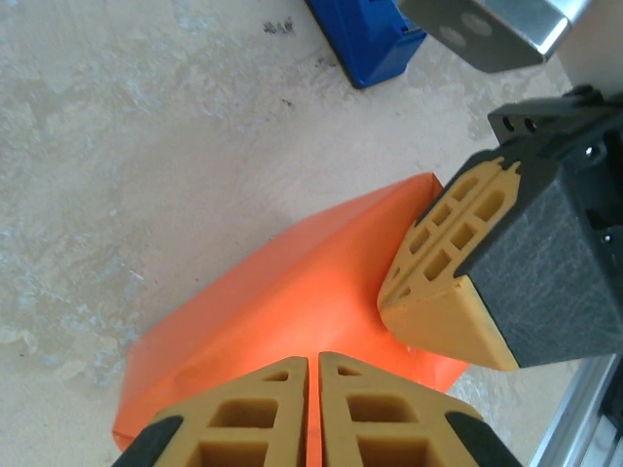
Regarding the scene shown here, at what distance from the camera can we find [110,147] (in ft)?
0.873

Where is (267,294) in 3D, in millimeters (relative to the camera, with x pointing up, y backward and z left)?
(-22, -133, 14)

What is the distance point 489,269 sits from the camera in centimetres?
10.0

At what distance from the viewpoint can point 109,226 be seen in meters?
0.255

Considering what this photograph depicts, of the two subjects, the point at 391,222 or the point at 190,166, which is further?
the point at 190,166

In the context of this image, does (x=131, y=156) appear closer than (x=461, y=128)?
Yes

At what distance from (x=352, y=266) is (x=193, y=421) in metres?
0.087

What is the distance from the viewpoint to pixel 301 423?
2.46 inches

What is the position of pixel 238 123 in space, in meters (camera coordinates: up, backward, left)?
(0.086, -0.303, 0.055)

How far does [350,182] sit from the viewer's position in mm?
327

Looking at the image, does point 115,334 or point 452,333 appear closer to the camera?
point 452,333

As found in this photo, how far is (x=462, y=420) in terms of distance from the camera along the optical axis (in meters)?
0.061

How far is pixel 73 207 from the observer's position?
0.821 feet

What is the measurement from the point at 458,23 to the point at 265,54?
245 millimetres

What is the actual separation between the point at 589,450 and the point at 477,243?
1.276 ft

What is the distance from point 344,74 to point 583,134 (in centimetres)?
28.2

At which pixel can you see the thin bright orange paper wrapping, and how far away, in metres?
(292, 302), 0.130 metres

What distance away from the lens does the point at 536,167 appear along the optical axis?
10.3 centimetres
